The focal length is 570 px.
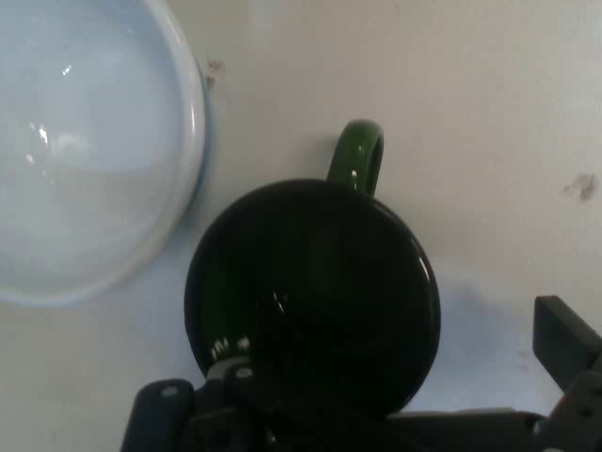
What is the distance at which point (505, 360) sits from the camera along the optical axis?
0.831 feet

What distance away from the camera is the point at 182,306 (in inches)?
11.35

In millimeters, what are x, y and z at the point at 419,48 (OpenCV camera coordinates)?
(53, -79, 257)

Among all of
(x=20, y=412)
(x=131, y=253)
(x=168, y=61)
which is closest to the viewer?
(x=131, y=253)

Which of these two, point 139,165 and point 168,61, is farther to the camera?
point 139,165

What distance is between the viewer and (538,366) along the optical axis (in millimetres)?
253

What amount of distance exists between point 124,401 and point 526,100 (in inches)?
9.56

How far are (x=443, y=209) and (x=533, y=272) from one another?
0.154 feet

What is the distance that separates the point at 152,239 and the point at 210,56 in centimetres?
10.7

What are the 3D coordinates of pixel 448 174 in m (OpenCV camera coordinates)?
(0.065, -0.023, 0.254)

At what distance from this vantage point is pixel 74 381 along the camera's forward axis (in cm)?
30.2

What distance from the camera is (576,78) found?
244mm

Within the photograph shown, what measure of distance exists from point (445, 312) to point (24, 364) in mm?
222

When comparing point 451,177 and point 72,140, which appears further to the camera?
point 72,140

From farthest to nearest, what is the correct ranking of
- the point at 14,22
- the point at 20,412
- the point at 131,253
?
1. the point at 20,412
2. the point at 14,22
3. the point at 131,253

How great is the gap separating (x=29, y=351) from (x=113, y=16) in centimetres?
17.9

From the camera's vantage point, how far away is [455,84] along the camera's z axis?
253 mm

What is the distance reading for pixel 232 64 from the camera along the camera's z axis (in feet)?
0.907

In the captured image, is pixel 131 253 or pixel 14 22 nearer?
pixel 131 253

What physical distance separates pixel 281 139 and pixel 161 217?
80 mm

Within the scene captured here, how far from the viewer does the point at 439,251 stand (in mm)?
257

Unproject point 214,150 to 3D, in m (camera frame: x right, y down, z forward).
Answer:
(-0.043, -0.037, 0.279)

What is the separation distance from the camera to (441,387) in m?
0.260
